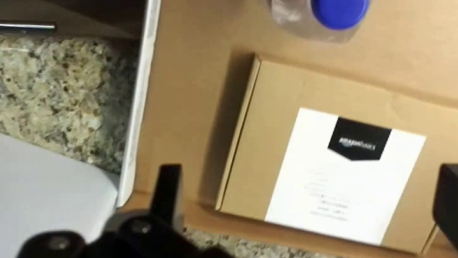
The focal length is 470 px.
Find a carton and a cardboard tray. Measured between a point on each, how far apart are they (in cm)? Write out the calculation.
Carton: pixel (350, 156), depth ≈ 46.0 cm
Cardboard tray: pixel (438, 22), depth ≈ 43.5 cm
Difference in the image plane ≈ 14.6 cm
Depth difference = 46.0 - 43.5 = 2.5 cm
Total distance = √(difference in the image plane² + depth difference²) = √(14.6² + 2.5²) = 14.8 cm
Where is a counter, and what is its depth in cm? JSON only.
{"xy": [25, 92], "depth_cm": 46.6}
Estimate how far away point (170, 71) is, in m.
0.454
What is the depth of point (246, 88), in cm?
43.7
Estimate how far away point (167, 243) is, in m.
0.110
